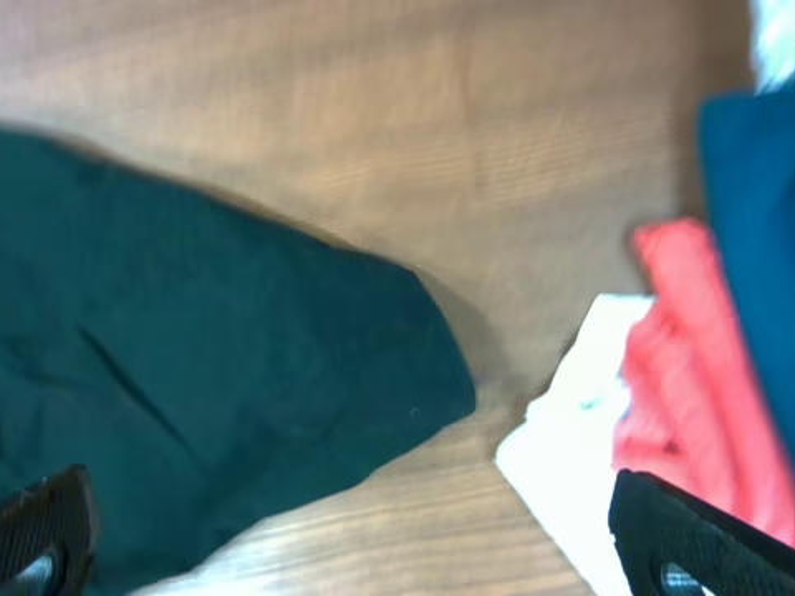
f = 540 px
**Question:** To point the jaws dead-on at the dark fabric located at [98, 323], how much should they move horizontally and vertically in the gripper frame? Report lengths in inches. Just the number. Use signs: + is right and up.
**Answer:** -6.0, -2.7

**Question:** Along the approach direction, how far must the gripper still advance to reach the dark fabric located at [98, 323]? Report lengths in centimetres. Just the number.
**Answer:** 19.6

